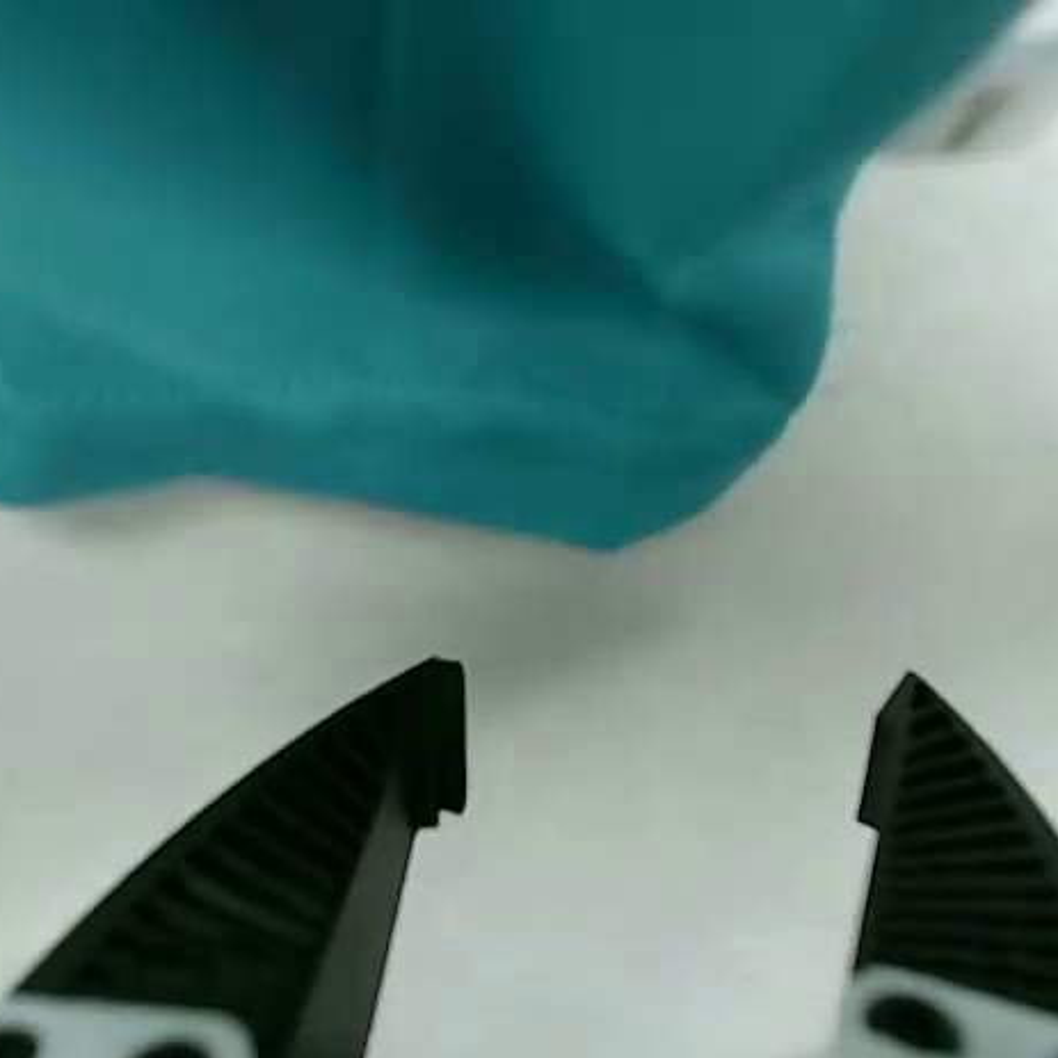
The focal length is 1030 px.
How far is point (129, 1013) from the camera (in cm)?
7.6
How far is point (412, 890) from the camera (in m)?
0.18
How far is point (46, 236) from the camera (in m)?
0.12
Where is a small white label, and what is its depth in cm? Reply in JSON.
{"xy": [997, 103], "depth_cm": 12.1}
